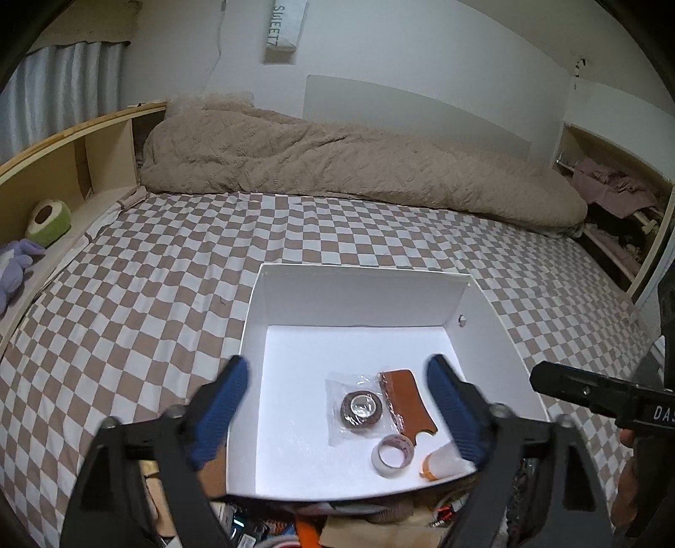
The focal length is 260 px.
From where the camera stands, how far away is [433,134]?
3.051 feet

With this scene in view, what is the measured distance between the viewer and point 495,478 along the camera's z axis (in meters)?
0.043

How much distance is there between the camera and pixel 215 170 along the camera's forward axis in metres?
0.667

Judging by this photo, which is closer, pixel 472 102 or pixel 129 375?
pixel 129 375

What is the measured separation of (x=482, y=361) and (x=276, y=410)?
0.928 feet

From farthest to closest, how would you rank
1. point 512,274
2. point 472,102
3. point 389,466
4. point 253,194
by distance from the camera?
point 472,102 > point 253,194 > point 512,274 > point 389,466

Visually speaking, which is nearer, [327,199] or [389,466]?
[389,466]

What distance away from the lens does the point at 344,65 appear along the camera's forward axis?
0.733 m

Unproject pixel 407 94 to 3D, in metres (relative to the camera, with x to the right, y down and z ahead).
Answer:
(0.300, -0.802, 0.816)

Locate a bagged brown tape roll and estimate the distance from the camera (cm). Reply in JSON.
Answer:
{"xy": [360, 408], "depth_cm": 27.8}

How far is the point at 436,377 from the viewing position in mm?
100

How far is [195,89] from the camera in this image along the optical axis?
2.338 feet

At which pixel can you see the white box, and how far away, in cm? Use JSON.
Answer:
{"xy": [358, 295], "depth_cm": 35.9}

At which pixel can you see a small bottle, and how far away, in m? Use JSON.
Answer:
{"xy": [442, 462], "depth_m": 0.205}

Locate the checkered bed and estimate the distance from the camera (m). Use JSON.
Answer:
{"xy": [147, 295], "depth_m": 0.376}

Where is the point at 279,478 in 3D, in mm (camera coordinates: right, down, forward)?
(-61, 208, 225)

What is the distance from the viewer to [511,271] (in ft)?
1.965

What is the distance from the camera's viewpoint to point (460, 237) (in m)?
0.691

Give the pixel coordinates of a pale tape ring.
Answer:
(392,455)

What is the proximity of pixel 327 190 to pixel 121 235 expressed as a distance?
0.614 m

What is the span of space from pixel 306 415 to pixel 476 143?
127.7 cm

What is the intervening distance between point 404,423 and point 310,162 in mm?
744
